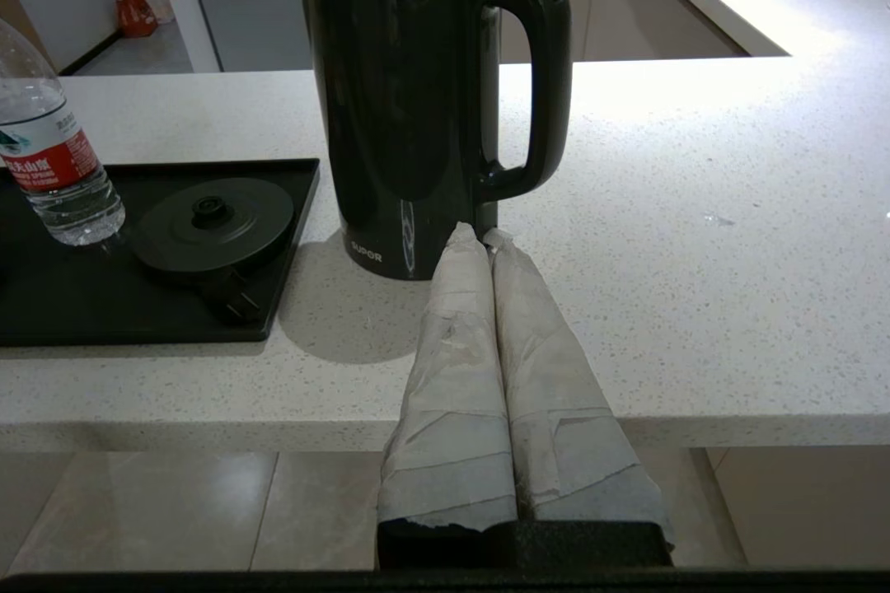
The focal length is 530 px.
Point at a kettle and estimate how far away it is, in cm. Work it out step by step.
Pixel: (408, 124)
Endpoints: (327, 140), (565, 140)
Span in pixels = 565 - 327 = 238 px
Actual span ≈ 16.4 cm
Depth = focal length × actual span / span in pixels = 530 × 16.4 / 238 = 36.5 cm
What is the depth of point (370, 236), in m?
0.411
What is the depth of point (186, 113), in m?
0.660
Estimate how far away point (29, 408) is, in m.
0.358
